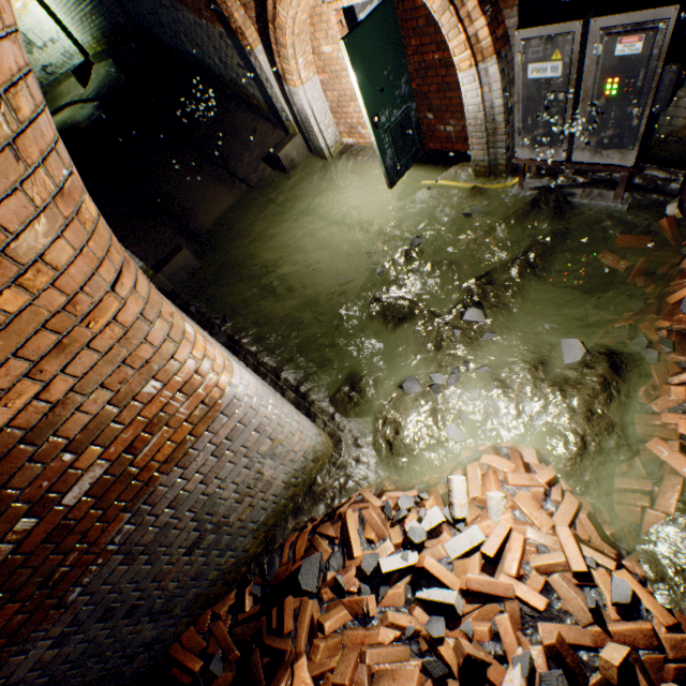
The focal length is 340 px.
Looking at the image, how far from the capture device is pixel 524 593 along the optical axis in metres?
2.38

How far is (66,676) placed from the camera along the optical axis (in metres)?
2.20

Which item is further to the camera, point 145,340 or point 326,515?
point 326,515

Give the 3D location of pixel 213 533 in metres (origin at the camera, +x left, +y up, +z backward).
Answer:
(0.99, -1.46, -2.64)

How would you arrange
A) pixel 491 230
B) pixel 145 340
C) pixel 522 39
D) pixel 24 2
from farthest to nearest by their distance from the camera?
pixel 24 2
pixel 491 230
pixel 522 39
pixel 145 340

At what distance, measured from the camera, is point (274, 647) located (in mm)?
2561

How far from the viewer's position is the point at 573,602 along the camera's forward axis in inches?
89.4

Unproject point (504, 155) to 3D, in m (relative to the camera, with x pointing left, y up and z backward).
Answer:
(-2.17, 2.52, -4.61)

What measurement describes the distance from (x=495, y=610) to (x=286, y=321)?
4.31 meters

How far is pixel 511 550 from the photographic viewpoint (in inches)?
102

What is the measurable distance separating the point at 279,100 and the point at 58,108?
11733mm

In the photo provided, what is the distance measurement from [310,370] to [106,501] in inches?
115

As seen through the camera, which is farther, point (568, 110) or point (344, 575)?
point (568, 110)

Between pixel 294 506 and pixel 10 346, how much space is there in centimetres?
271

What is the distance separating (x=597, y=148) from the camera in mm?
3588

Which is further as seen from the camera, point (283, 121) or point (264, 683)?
point (283, 121)

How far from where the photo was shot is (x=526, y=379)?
3258 millimetres

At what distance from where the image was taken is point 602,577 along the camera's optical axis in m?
2.34

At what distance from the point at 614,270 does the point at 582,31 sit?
7.57 ft

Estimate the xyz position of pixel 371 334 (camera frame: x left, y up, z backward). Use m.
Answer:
(-0.38, 0.11, -4.54)

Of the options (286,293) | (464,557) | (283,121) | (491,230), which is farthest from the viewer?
(283,121)

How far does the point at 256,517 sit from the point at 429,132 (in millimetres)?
6024

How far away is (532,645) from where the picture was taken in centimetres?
225
